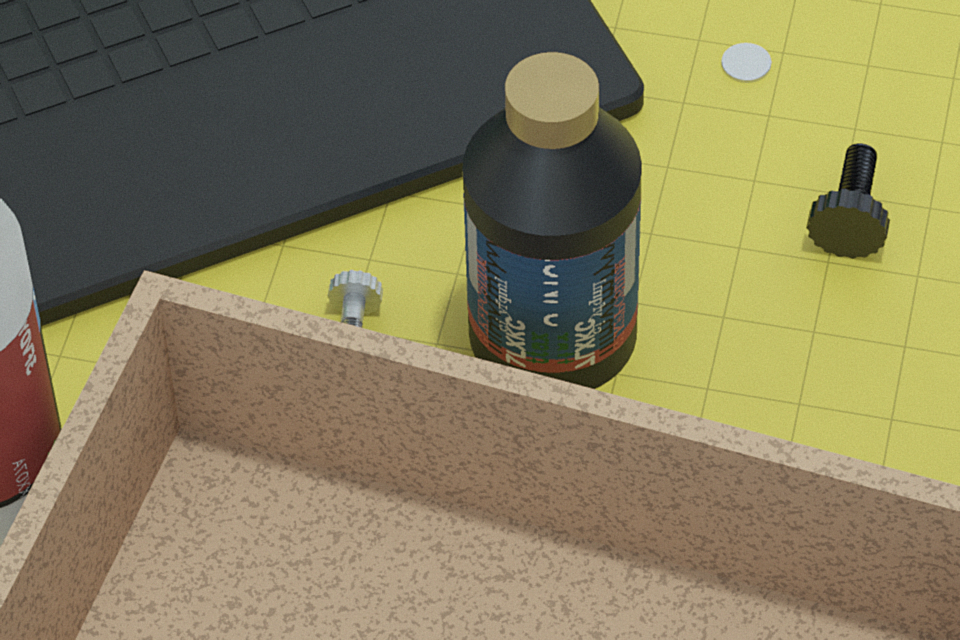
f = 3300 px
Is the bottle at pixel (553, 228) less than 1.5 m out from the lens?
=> yes
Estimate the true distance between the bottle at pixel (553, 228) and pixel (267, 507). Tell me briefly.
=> About 0.140 m, straight-line.
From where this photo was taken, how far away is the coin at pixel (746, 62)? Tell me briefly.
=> It's about 1.234 m away.
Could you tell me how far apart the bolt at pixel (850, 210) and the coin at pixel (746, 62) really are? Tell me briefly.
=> My estimate is 0.101 m.
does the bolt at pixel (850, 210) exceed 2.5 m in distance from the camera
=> no
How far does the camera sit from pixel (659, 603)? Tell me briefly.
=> That's 1.087 m.
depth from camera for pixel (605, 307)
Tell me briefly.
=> The camera is 1.112 m from pixel (605, 307).
